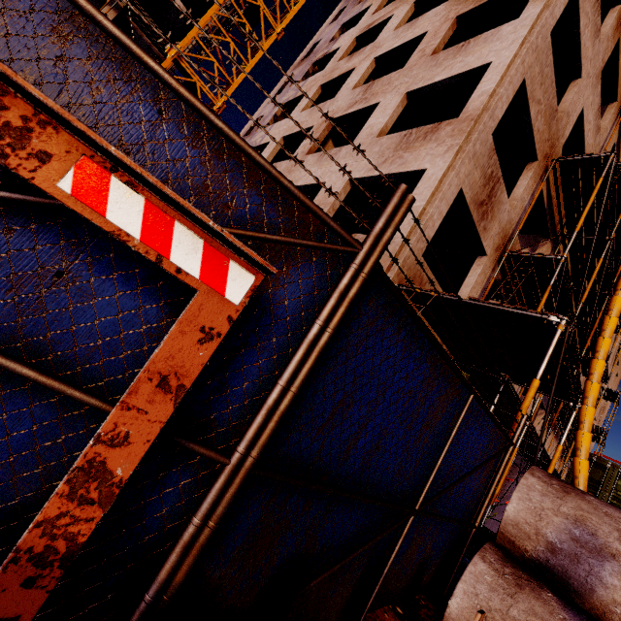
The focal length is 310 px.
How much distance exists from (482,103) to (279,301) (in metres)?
9.62

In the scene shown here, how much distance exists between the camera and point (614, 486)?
40.0 feet

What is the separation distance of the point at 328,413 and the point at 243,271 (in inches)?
40.6

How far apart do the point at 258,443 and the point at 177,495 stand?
40 centimetres

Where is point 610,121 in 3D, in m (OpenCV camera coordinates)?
(13.94, -8.76, 14.41)

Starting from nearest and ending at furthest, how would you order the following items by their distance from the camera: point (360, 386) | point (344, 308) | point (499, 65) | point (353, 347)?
point (344, 308)
point (353, 347)
point (360, 386)
point (499, 65)

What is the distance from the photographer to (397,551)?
2529mm

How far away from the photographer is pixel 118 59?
3.79 ft

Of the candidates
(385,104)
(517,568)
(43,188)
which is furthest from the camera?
(385,104)

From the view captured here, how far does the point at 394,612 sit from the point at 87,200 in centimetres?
387

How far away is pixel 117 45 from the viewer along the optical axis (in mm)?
1101

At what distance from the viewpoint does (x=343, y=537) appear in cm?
209

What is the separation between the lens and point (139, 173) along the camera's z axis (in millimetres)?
806

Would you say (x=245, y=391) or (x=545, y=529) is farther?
(x=545, y=529)

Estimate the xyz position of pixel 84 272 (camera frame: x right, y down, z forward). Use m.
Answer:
(-0.84, -0.14, 1.15)

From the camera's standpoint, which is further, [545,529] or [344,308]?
[545,529]

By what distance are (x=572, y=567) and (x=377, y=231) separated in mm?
4133

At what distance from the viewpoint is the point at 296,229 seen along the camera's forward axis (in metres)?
1.43

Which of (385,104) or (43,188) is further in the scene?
(385,104)

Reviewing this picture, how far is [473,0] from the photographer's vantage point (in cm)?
1144

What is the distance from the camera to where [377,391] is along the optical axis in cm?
195

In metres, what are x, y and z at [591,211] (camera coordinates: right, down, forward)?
(10.52, -3.73, 11.63)

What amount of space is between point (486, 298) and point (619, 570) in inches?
444
